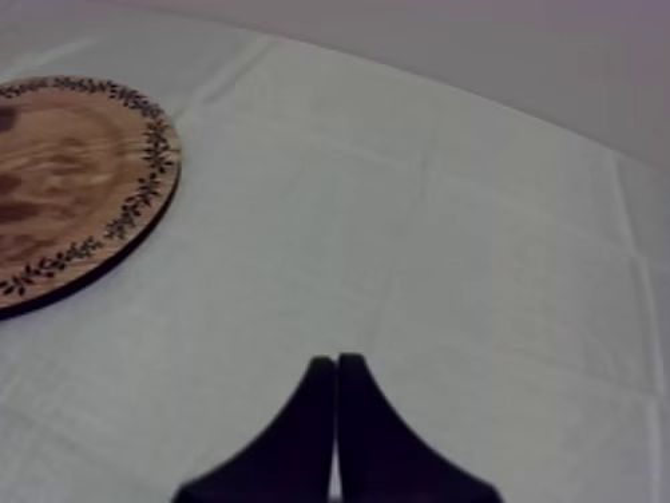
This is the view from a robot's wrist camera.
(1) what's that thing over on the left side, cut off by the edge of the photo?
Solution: a round wooden board
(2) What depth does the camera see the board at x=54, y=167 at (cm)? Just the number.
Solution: 36.4
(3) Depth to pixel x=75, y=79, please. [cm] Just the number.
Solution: 45.6
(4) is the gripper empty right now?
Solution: yes, it's empty
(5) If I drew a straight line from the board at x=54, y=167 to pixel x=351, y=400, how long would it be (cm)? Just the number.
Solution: 36.5
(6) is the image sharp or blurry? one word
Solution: blurry
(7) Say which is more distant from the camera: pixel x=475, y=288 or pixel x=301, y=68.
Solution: pixel x=301, y=68
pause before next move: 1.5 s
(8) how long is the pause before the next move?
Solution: 1.5 s
